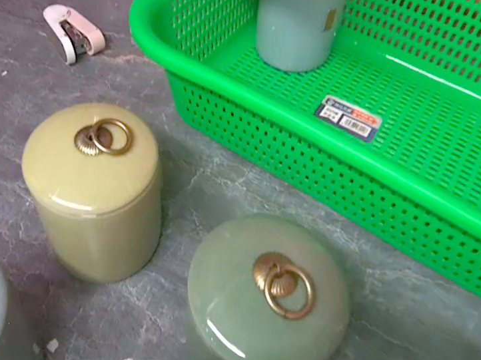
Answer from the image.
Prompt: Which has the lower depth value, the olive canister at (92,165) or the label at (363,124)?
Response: The olive canister.

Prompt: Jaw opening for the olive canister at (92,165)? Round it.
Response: 0.07 metres.

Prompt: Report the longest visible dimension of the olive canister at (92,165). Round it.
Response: 0.11 metres.

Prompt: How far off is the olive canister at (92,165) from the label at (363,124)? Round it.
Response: 0.26 metres.

